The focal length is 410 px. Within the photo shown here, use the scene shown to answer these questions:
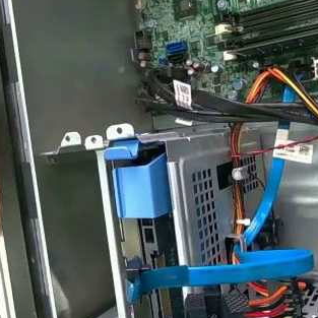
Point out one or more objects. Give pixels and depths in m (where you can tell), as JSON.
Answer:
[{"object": "case wall", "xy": [59, 112], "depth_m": 0.256}, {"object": "flat blue wire", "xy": [222, 271]}]

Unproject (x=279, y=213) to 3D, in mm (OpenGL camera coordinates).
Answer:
(99, -45, -323)

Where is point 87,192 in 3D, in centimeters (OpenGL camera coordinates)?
(-5.0, -2.4, -29.1)

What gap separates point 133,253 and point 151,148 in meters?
0.06

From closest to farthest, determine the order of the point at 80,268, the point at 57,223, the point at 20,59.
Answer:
the point at 20,59 < the point at 57,223 < the point at 80,268

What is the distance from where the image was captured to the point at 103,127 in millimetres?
302

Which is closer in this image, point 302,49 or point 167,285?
point 167,285

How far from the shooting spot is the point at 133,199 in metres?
0.20

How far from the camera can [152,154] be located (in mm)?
210

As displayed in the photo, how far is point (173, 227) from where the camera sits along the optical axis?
0.688ft

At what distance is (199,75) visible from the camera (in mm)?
328

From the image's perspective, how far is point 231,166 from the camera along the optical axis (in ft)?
0.87

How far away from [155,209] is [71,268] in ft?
0.30

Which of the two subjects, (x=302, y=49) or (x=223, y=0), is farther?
(x=223, y=0)

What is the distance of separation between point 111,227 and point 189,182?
48 millimetres

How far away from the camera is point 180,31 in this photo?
13.17 inches

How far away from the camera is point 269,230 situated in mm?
291
